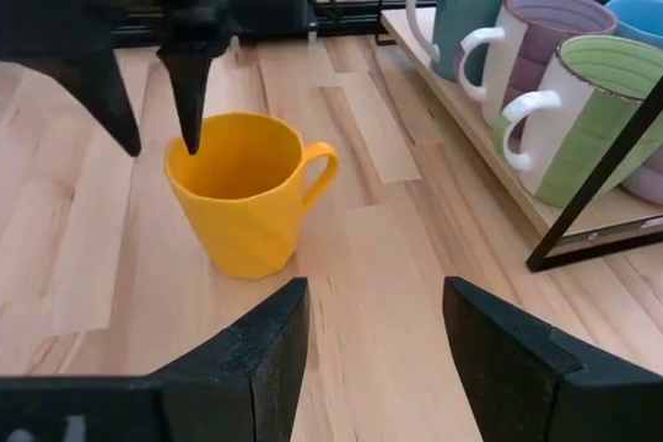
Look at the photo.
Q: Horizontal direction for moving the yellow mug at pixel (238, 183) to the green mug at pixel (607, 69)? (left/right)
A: right
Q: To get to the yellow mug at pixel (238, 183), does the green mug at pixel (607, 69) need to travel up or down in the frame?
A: down
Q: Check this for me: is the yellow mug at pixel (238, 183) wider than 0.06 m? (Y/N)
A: Y
